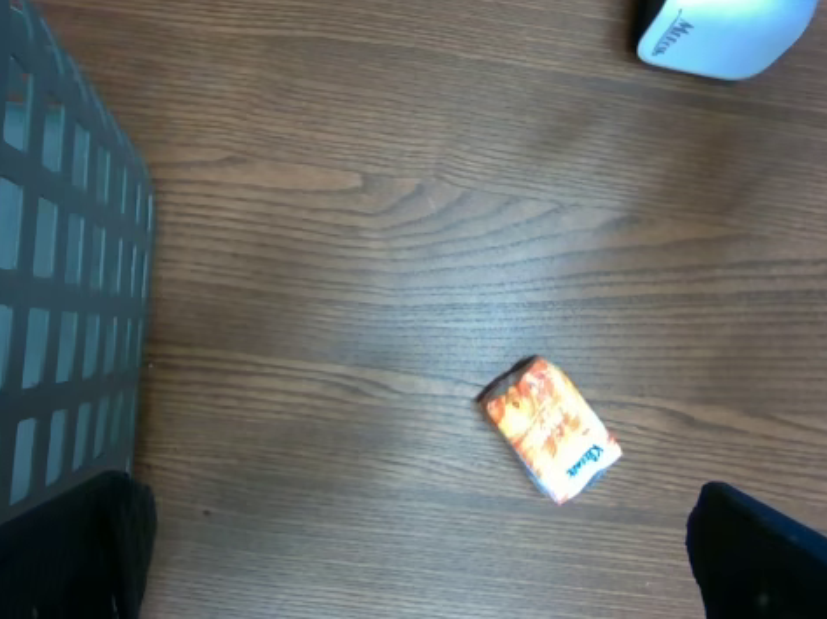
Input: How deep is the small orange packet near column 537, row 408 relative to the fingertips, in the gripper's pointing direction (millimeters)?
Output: 205mm
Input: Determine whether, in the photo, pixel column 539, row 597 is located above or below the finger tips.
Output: below
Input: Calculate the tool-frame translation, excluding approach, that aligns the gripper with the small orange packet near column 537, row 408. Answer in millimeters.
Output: right: 72mm, down: 130mm
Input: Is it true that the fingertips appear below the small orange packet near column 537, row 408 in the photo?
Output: yes
